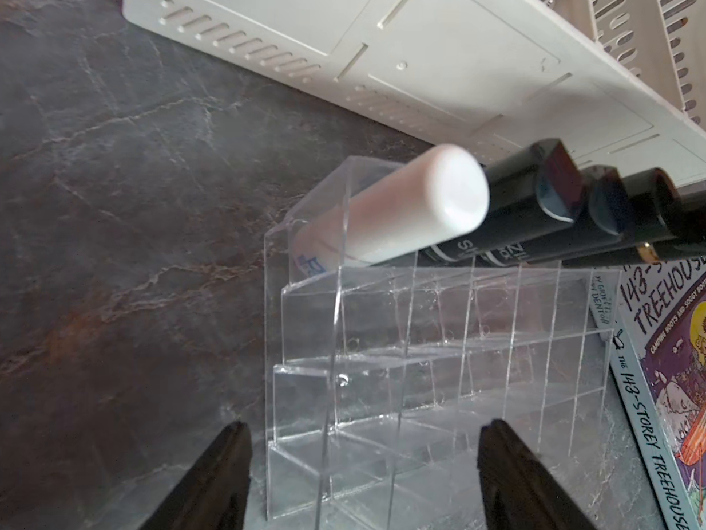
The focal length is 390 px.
How much higher or lower than the tool line is the white lipstick near (415,214), as seen by the wrist camera? Round it. Answer: 5 centimetres up
How far off are the gripper fingertips from the pale blue Treehouse book near (699,416)? Round it. Answer: approximately 29 centimetres
Is the gripper going to be short of the white lipstick near (415,214) even after moving 2.2 centimetres in the direction it points? Answer: no
